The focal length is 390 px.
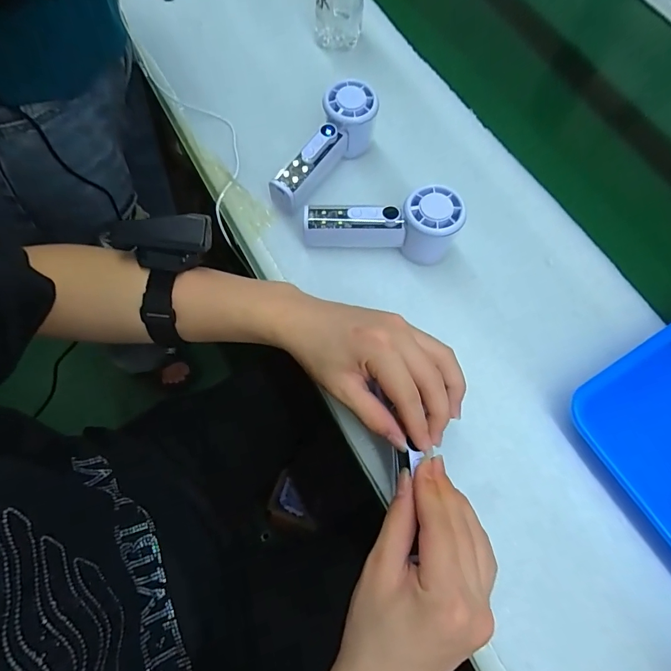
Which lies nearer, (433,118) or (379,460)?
(379,460)

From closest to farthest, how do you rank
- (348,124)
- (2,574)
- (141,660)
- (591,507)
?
(2,574) < (141,660) < (591,507) < (348,124)

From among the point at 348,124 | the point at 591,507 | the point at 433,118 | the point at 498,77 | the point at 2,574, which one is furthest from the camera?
the point at 498,77

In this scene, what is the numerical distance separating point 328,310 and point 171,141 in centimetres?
48.0

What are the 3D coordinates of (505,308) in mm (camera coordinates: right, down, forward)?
(179, -29, 413)

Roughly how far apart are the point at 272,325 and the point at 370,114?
0.261m

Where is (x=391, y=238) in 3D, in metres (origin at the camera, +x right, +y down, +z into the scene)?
(0.056, -0.097, 0.393)

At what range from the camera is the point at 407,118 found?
53.4 cm

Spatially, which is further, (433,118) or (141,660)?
(433,118)

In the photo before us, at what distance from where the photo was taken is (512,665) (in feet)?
0.974

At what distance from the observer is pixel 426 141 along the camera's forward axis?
52.1 cm

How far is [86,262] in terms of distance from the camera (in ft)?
1.028

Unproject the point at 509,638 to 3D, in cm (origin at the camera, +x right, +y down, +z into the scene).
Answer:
(13.4, 23.4, 30.3)

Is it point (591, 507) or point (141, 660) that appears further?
point (591, 507)

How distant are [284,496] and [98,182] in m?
0.710

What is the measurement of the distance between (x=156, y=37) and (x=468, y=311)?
1.955 ft

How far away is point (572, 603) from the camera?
0.318 m

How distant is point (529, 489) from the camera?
345mm

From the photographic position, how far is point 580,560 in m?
0.329

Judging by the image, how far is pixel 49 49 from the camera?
36.4cm

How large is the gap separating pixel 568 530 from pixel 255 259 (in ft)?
1.254

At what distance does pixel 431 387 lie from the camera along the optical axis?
11.12 inches

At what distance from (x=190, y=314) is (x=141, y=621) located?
0.242 metres
